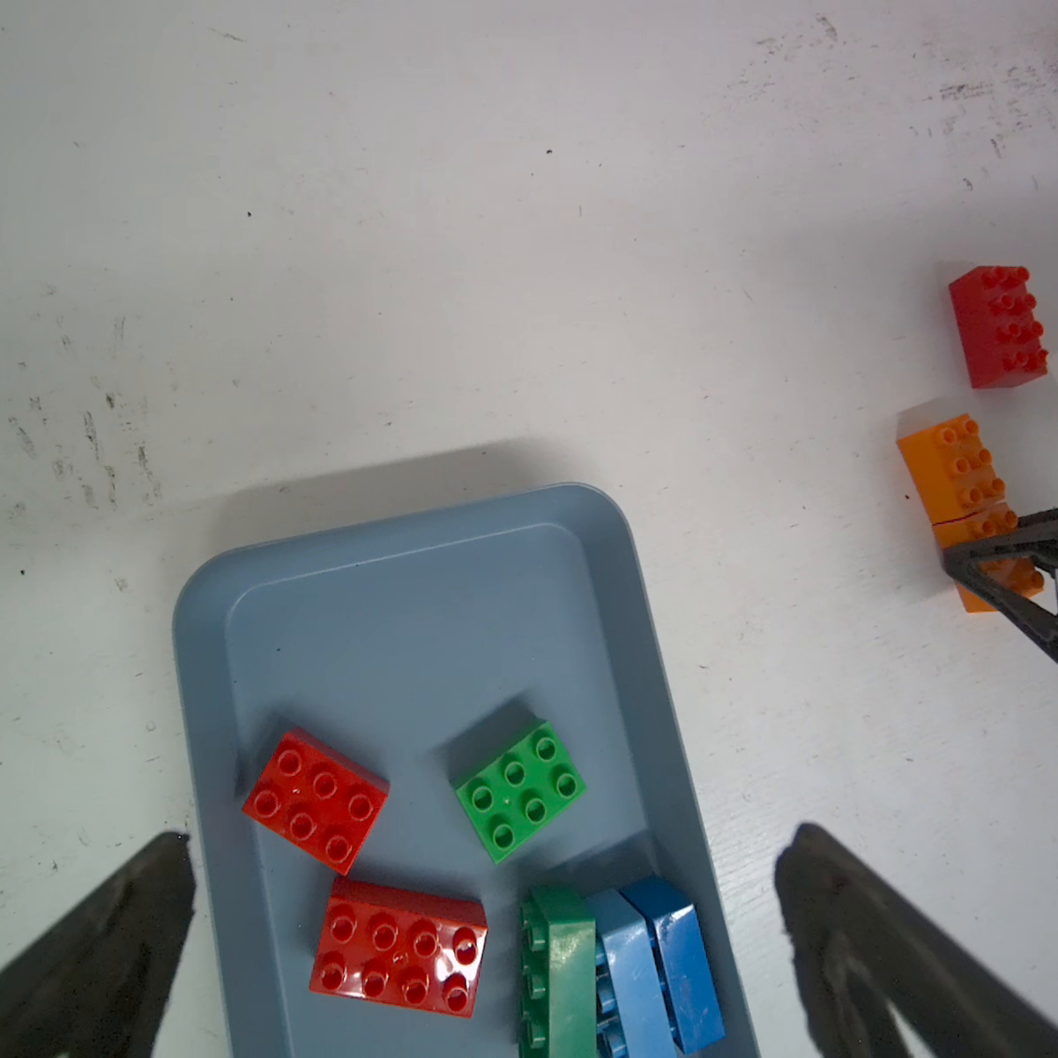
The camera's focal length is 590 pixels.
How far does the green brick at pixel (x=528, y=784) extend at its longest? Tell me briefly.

Best guess, 47mm.

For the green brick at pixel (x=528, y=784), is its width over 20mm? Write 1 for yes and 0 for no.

1

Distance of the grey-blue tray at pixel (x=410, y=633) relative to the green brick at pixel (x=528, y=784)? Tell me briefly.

Around 79mm.

